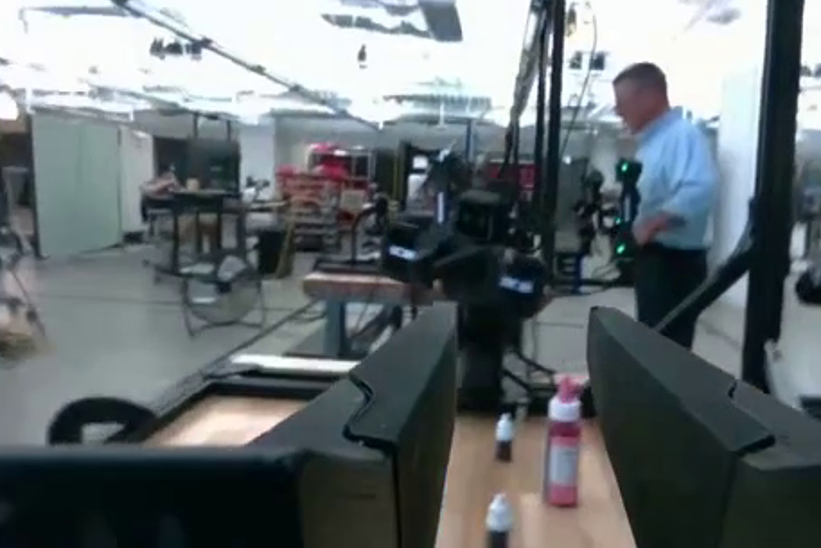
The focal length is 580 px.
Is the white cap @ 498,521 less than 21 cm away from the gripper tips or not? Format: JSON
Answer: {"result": false}
